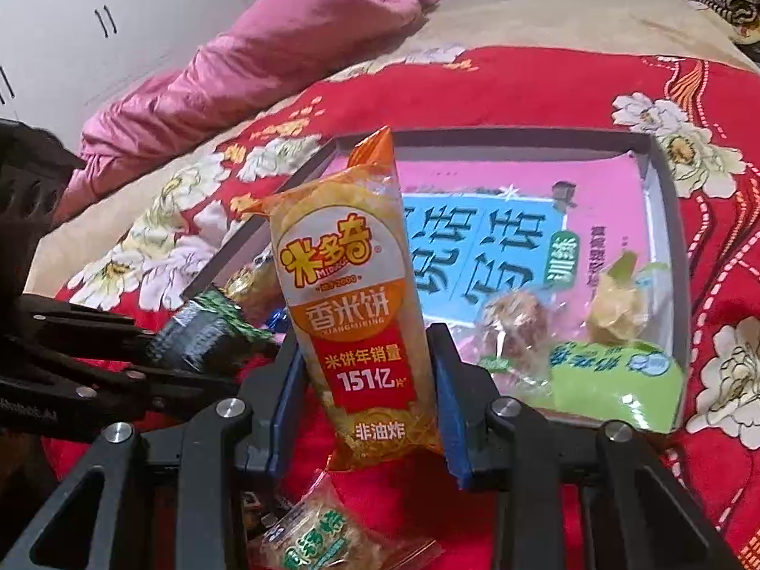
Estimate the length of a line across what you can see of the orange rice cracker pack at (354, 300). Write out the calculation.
Actual size ≈ 3.4 cm
Edges: (289, 312), (415, 290)
Size in pixels = sqrt((415 - 289)^2 + (312 - 290)^2) = 128 px
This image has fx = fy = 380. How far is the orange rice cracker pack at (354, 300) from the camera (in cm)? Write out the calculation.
Depth = focal length * actual size / size in pixels = 380 * 3.4 / 128 = 10.1 cm
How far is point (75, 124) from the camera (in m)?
1.708
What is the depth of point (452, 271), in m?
0.233
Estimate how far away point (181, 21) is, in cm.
212.4
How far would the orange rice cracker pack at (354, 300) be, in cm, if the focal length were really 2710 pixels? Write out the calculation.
Depth = focal length * actual size / size in pixels = 2710 * 3.4 / 128 = 72.0 cm
